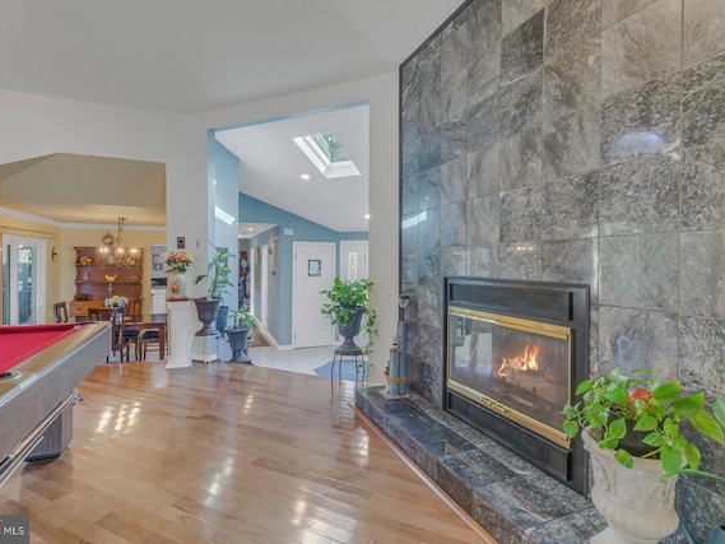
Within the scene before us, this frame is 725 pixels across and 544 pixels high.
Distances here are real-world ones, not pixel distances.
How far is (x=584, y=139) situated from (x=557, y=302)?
0.74m

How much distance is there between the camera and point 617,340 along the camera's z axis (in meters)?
1.58

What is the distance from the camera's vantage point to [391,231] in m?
3.42

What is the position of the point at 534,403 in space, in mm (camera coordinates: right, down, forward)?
(886, 679, 2007)

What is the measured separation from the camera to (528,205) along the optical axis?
200cm

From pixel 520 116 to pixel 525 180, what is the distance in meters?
0.35

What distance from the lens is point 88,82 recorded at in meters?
3.68

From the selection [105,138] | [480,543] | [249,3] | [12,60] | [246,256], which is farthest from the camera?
[246,256]

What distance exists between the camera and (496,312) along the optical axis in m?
2.25

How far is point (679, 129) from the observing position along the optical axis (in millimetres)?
1376

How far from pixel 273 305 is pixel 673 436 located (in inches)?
311

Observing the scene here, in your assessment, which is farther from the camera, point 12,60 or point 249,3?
point 12,60

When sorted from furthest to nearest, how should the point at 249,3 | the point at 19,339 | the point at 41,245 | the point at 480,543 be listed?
the point at 41,245, the point at 249,3, the point at 19,339, the point at 480,543

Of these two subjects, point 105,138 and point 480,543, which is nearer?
point 480,543

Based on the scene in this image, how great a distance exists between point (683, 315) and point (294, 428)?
7.68 feet

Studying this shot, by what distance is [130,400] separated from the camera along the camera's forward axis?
325cm

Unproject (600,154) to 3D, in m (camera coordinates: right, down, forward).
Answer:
(1.00, -0.49, 1.64)

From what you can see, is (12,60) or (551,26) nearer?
(551,26)

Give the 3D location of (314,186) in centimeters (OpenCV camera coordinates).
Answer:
(-79, -138, 617)

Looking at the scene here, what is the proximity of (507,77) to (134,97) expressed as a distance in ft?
12.6

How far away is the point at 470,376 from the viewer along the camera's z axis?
2482mm

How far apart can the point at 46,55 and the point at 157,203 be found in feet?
7.56

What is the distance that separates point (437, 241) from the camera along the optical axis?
109 inches
